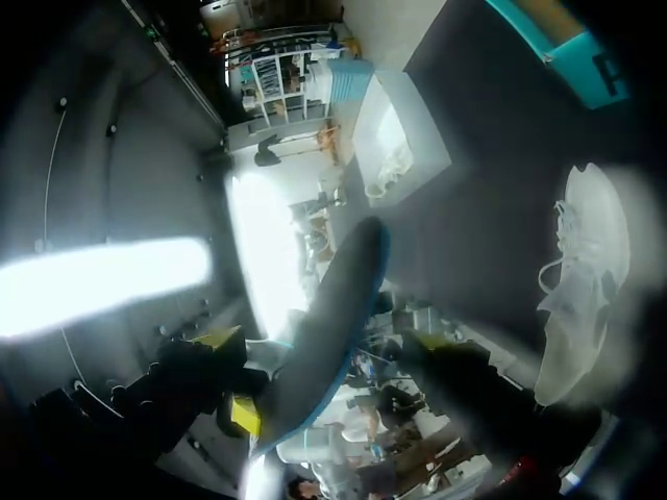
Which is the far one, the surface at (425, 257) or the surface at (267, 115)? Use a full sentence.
Seen from the camera, of the surface at (425, 257) and the surface at (267, 115) the further one is the surface at (267, 115).

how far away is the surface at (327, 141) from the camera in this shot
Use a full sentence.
Judging by eye, the surface at (327, 141) is 4.53 m from the camera.

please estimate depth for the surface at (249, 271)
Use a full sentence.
From the lens, the surface at (249, 271) is about 4.52 m away.

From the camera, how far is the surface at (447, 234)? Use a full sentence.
The range from the camera to the surface at (447, 234) is 0.49 m.

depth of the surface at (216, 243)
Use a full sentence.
Looking through the camera, the surface at (216, 243) is about 4.47 m away.

